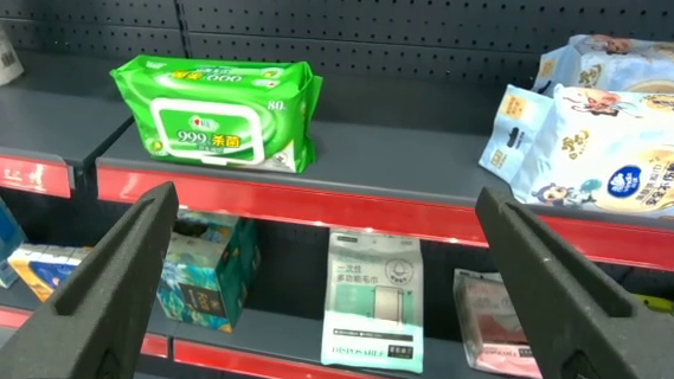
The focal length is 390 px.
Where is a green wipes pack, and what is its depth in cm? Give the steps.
Pixel: (223, 113)
Edge pixels: (212, 163), (217, 61)
Apparent size = sqrt((217 - 212)^2 + (163 - 61)^2) = 102 px
Real size: about 10.9 cm
Distance = focal length * real size / apparent size = 390 * 10.9 / 102 = 41.7 cm
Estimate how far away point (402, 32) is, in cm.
57.9
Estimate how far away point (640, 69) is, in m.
0.418
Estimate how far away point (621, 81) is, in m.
0.427
